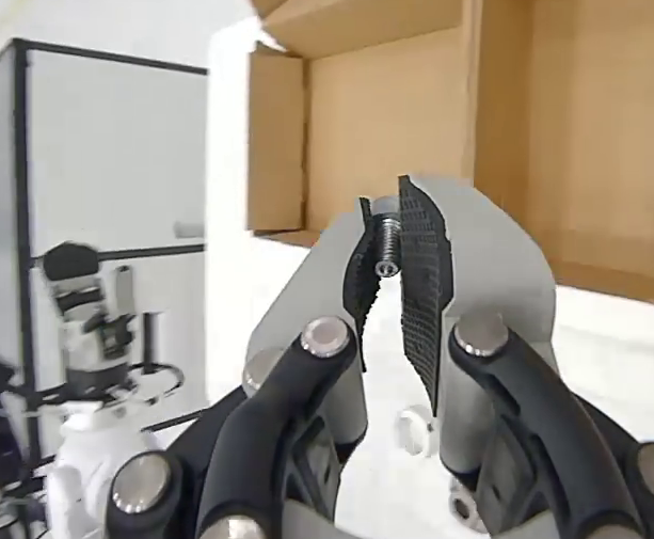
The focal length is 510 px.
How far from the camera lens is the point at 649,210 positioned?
0.307m

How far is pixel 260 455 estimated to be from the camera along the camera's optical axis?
75mm

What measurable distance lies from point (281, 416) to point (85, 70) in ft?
3.303

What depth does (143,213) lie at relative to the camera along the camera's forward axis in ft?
3.426

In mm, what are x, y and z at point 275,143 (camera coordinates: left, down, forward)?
(65, -143, 601)

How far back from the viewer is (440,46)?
1.449 feet

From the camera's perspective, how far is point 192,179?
1083 mm

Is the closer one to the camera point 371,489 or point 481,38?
point 481,38

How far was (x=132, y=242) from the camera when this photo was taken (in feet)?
3.420

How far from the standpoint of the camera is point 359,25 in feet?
1.581

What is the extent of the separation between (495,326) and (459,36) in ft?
1.342

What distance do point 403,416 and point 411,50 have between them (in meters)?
0.355

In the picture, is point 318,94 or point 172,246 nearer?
point 318,94

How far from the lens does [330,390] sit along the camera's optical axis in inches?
3.41

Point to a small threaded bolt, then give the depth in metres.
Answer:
(385, 242), 0.124 metres

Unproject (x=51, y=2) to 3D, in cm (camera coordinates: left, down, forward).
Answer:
(202.8, -194.6, 391.9)

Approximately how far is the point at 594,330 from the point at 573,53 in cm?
20.6

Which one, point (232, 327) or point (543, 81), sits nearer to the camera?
point (543, 81)
